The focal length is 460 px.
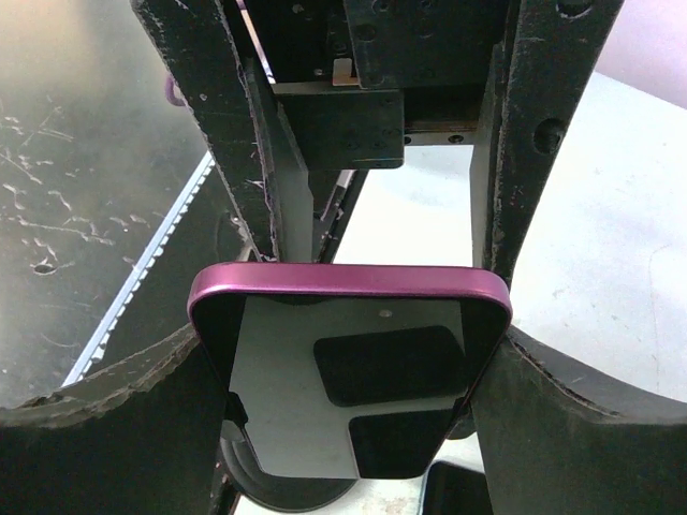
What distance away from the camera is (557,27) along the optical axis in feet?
0.31

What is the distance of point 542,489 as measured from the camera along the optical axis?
8.4 centimetres

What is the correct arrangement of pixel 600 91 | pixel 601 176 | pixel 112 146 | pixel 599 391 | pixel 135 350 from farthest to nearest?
1. pixel 600 91
2. pixel 601 176
3. pixel 112 146
4. pixel 135 350
5. pixel 599 391

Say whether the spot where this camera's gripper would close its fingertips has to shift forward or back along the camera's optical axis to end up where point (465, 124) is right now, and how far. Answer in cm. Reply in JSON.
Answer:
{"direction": "forward", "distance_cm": 1.8}

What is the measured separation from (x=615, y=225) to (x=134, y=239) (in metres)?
0.47

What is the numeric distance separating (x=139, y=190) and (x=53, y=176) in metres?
0.07

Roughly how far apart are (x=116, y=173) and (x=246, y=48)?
1.082 feet

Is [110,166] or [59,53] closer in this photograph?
[110,166]

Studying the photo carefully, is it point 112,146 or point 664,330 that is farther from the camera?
point 664,330

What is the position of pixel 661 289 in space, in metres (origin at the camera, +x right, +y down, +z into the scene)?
(0.320, 0.032, 0.455)

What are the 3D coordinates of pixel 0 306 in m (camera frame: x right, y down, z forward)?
(-0.244, 0.035, 0.330)

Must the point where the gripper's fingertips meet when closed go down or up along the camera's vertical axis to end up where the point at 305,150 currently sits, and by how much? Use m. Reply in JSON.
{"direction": "up", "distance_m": 0.057}

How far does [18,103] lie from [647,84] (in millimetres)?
745

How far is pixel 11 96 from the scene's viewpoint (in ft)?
1.33

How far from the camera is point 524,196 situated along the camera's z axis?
0.12 m

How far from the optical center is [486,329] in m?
0.10

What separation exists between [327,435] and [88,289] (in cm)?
27.3

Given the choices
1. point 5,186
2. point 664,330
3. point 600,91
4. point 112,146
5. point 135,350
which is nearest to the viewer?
point 135,350

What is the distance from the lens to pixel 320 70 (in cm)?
14.2

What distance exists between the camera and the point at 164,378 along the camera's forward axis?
0.301ft

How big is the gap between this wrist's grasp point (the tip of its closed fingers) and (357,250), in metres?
0.26

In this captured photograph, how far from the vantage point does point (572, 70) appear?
0.10 meters

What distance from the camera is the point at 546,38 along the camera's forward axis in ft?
0.32

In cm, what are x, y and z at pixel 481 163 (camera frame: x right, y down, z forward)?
(4.0, -2.7, 13.4)

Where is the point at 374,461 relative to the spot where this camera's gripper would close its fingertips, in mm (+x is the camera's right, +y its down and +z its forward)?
(10, 57, 20)

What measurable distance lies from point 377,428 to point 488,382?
44 mm

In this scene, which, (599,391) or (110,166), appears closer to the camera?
(599,391)
